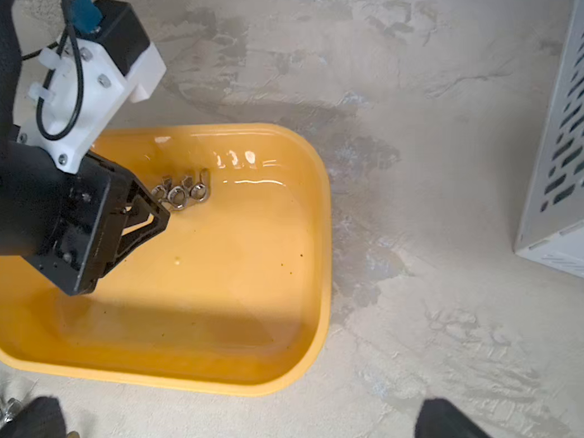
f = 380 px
Can you tell me which is farther away, pixel (462, 323) or pixel (48, 265)?
Answer:
pixel (462, 323)
Which of pixel (260, 431) and pixel (520, 27) is the camera farther from?
Answer:
pixel (520, 27)
Distance of pixel (482, 274) from the lens, in metres? Digits only.
Answer:
0.296
